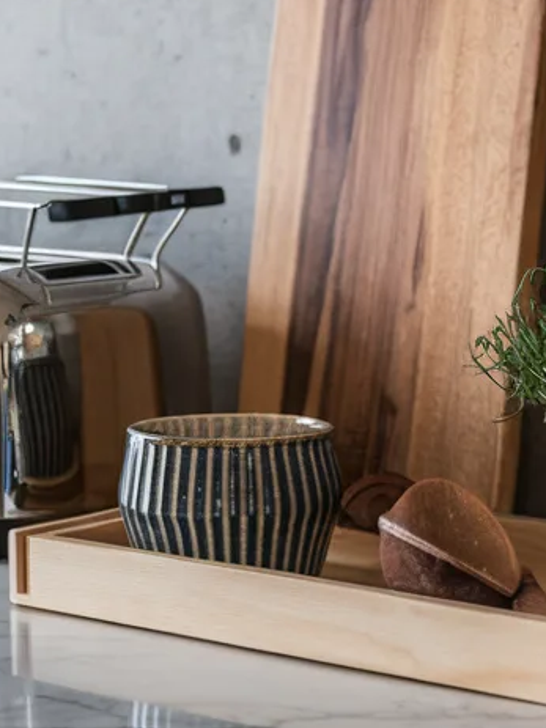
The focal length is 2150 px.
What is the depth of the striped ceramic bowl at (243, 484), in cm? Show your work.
Edges: (117, 494), (341, 494)
True size ≈ 12.8 cm
Size in pixels = 341 - 117 = 224 px
Depth = focal length · true size / size in pixels = 2150 · 12.8 / 224 = 122.9 cm
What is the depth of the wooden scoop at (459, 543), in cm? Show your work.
Edges: (380, 565), (521, 565)
True size ≈ 8.0 cm
Size in pixels = 521 - 380 = 141 px
Depth = focal length · true size / size in pixels = 2150 · 8.0 / 141 = 122.0 cm
